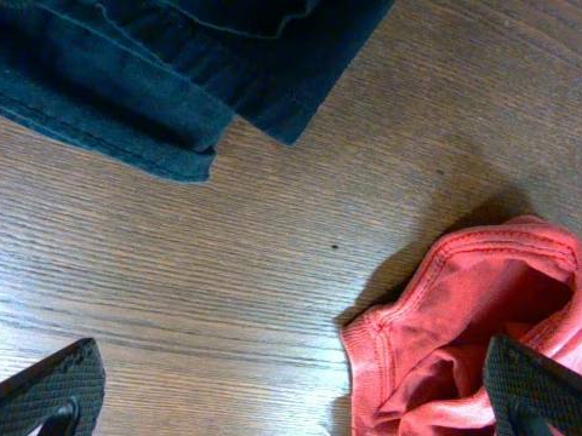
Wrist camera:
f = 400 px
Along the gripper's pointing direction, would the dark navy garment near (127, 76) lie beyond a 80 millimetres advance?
no

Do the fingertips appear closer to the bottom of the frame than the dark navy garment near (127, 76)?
yes

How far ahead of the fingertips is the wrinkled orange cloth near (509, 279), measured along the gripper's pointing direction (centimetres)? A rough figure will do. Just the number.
7

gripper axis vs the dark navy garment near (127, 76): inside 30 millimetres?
no

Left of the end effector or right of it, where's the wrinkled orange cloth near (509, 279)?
right

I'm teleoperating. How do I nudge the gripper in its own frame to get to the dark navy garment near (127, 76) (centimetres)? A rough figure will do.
4 left, 6 up, 3 forward

